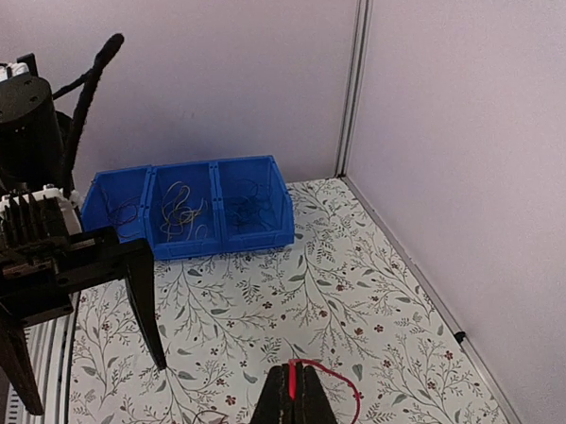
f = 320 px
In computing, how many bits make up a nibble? Four bits
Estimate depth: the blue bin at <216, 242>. approximately 25.1 inches
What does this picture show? It shows a robot workspace with black gripper parts over a floral-patterned surface, a thin red strand, and a row of blue bins holding stringy items.
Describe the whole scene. A table surface covered in a leafy floral pattern sits against plain pale walls, with three open blue bins in a row toward the back. Thin stringy or loop-like items lie in the bins, and a thin red strand curves near the bottom of the view. Dark robot gripper parts are visible at the left and at the bottom centre.
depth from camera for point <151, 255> approximately 8.1 inches
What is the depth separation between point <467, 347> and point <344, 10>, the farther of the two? approximately 7.5 inches
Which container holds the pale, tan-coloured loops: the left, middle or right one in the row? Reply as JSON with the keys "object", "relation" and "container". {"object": "tan loops", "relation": "in", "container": "middle blue bin"}
